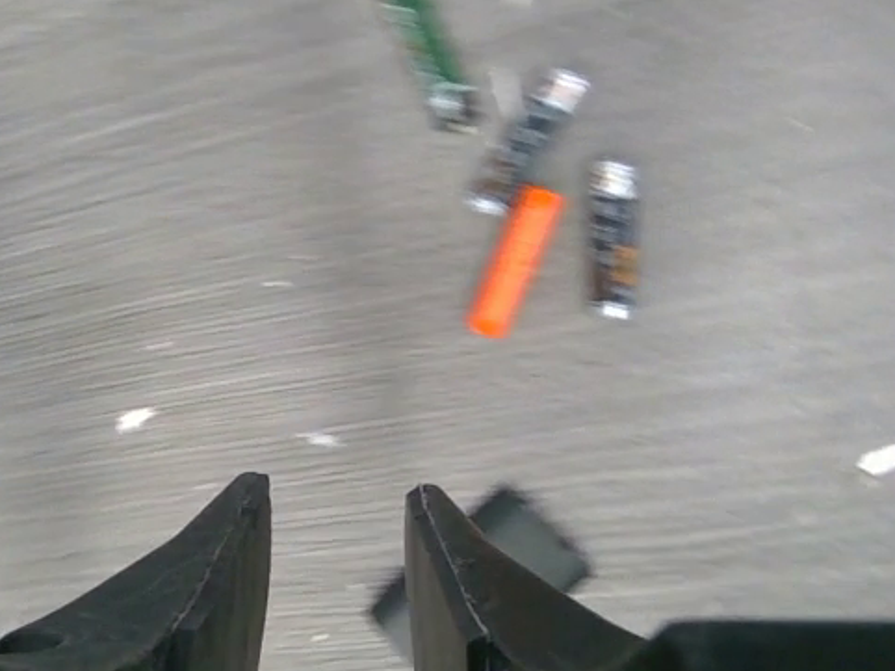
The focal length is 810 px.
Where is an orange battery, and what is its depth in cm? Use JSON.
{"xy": [535, 212], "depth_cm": 21.8}
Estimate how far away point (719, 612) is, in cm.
24.3
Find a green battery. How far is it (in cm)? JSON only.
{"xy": [403, 13], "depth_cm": 21.6}
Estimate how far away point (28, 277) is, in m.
0.265
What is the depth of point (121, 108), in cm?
24.5
